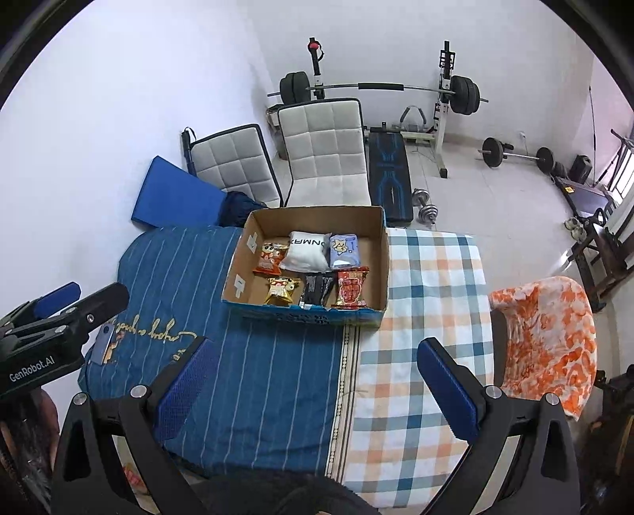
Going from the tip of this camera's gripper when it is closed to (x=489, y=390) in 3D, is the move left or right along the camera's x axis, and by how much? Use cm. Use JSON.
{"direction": "right", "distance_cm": 6.2}

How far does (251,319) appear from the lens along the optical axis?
0.568 m

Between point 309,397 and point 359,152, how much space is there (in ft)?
3.548

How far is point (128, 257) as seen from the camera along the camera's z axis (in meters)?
0.688

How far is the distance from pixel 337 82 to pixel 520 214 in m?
1.837

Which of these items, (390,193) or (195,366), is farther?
(390,193)

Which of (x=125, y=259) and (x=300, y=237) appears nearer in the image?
(x=300, y=237)

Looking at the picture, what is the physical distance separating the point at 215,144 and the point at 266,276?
0.774 m

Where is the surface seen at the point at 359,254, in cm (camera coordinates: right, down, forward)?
(10.8, -3.7, 59.8)

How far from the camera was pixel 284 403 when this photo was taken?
17.98 inches

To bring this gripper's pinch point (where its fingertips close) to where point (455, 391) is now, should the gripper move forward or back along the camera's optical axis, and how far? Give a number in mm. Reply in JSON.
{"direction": "back", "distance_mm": 58}

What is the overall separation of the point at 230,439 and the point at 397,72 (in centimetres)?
235.5

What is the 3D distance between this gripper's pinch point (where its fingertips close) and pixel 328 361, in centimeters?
39.5

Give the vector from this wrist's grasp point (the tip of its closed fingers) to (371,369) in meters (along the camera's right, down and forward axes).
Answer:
(0.115, 0.170, 0.336)

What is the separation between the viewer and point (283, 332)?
53.9cm

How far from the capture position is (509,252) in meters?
1.263

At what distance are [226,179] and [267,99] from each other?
1.174m

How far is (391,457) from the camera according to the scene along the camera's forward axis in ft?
1.188

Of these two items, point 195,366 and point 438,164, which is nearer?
point 195,366

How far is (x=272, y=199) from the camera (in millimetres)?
1207

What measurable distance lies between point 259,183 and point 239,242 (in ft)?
2.246

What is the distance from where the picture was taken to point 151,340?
22.56 inches

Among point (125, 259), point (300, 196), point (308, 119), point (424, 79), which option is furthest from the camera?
point (424, 79)

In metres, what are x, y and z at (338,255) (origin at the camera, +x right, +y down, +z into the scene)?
(0.052, -0.033, 0.560)

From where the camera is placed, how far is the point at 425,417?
1.285ft

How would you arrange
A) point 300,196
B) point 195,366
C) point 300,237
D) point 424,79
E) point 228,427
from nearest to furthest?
1. point 195,366
2. point 228,427
3. point 300,237
4. point 300,196
5. point 424,79

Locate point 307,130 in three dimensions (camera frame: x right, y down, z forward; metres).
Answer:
(-0.037, -0.664, 1.037)
